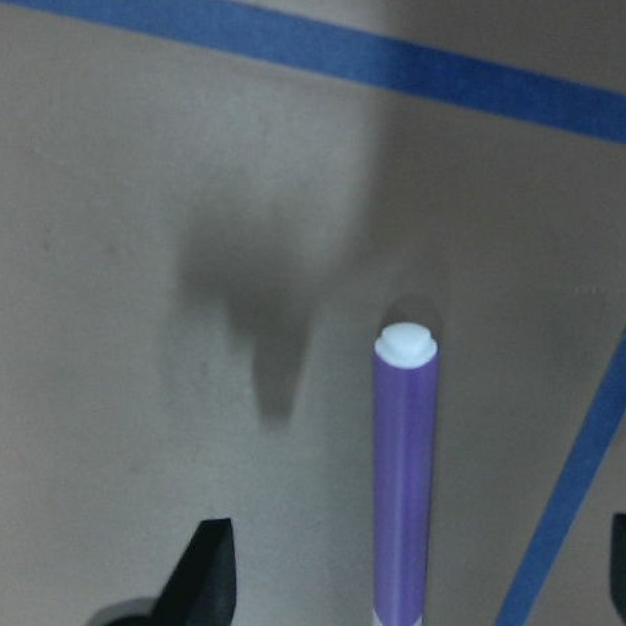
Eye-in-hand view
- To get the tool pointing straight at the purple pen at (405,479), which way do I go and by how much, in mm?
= 3 to the left / 10 up
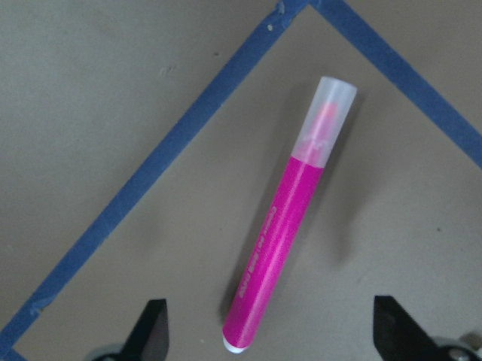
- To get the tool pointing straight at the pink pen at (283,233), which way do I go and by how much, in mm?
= 6 to the right / 35 up
